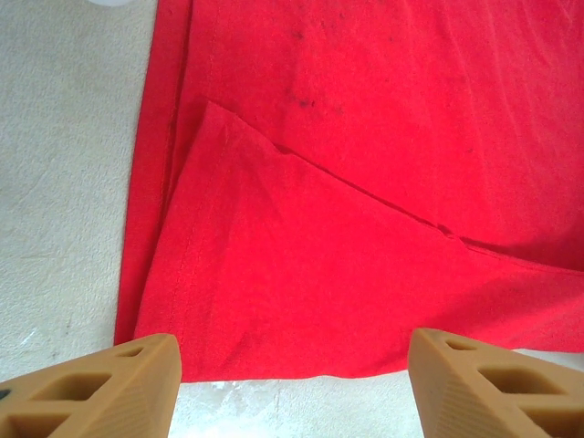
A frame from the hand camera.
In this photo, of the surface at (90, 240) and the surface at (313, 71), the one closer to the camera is the surface at (90, 240).
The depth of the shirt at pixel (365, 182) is 22.8cm.
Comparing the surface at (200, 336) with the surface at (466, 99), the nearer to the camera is the surface at (200, 336).
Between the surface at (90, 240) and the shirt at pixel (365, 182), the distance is 15.8cm.
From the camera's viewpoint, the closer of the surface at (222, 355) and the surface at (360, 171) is the surface at (222, 355).
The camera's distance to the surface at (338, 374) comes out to 21.4cm.
